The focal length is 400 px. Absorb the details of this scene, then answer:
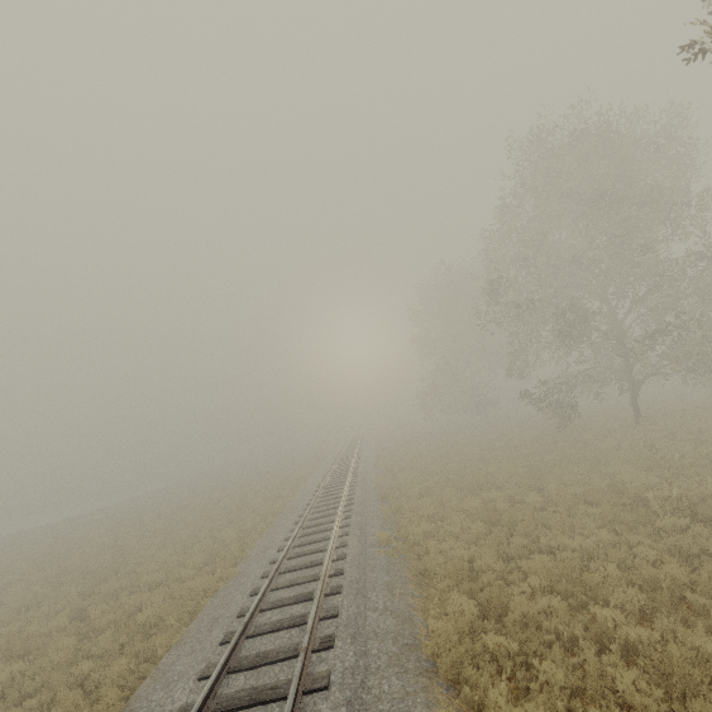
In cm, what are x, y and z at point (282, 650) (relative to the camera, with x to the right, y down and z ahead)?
(-135, 550, 738)

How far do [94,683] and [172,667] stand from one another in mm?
2282

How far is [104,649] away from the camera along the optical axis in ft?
31.6

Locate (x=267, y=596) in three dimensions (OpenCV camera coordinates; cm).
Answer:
(-224, 614, 1014)

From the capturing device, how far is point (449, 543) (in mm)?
11395

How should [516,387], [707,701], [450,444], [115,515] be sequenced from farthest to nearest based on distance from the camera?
[516,387] > [115,515] > [450,444] > [707,701]

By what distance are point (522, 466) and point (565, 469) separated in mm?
2566

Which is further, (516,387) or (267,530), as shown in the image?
(516,387)

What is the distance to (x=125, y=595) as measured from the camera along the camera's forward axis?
14321mm

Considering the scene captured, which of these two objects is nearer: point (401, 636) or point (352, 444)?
point (401, 636)

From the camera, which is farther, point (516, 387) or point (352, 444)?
point (516, 387)

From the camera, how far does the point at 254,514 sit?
873 inches

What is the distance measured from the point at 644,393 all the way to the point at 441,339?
1908 cm

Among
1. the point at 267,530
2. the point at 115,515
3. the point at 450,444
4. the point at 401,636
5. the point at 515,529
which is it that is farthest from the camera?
the point at 115,515

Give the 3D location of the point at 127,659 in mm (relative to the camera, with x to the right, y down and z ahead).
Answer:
(-4845, 6470, 8498)

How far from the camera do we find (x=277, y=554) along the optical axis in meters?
13.3

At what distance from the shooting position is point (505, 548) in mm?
10603

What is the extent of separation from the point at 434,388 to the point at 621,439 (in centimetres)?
2023

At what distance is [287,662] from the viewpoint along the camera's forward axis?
707 centimetres

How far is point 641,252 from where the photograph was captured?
58.1 ft

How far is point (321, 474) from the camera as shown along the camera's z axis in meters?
30.1
